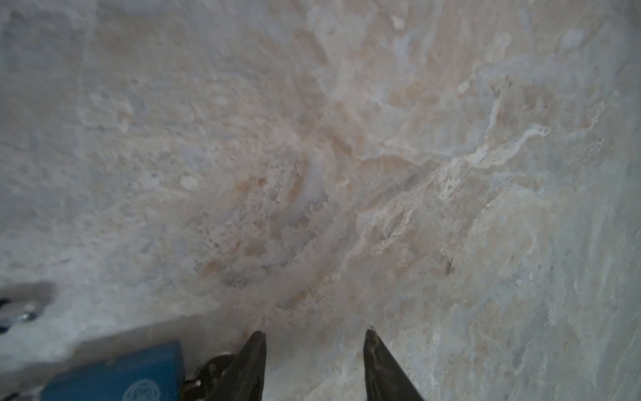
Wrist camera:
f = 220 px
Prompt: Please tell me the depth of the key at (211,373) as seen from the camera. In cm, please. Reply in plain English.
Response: Looking through the camera, the key at (211,373) is about 8.9 centimeters away.

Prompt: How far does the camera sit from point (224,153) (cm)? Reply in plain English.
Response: The camera sees point (224,153) at a depth of 8.8 centimeters.

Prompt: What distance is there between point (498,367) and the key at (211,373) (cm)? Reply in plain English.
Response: The distance from point (498,367) to the key at (211,373) is 20.3 centimeters.

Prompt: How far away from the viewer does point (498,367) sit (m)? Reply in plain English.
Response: In this image, the depth of point (498,367) is roughly 0.168 meters.

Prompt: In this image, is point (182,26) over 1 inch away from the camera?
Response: Yes.

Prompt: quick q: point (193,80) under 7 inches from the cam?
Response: Yes.

